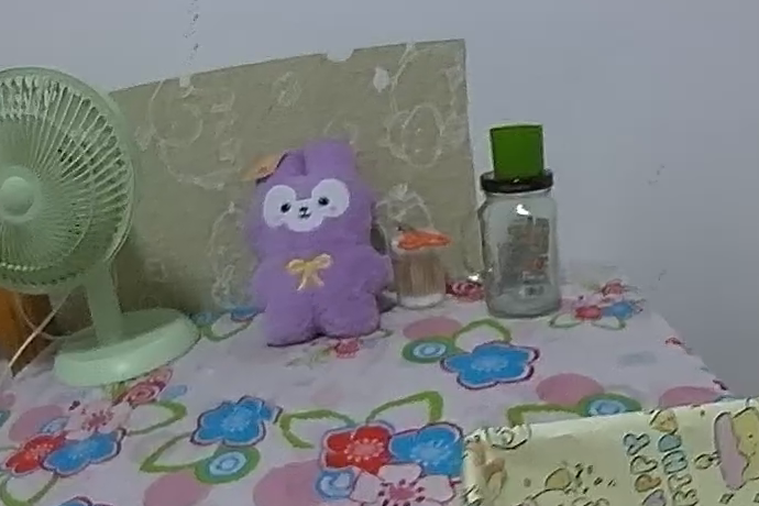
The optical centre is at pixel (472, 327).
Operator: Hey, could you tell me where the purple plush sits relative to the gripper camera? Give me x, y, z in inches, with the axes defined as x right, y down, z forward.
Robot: (-5.9, -2.8, 26.1)
